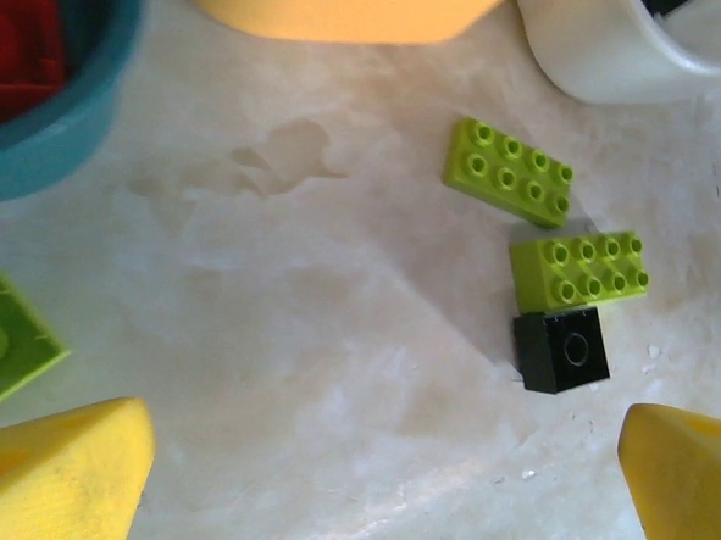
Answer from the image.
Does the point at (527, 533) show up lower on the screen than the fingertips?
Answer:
Yes.
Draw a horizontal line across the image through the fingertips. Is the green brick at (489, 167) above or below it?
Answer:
In the image, the green brick at (489, 167) is above the fingertips.
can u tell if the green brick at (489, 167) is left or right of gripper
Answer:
Going by the photo, right.
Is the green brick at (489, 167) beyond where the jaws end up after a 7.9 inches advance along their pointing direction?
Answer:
No
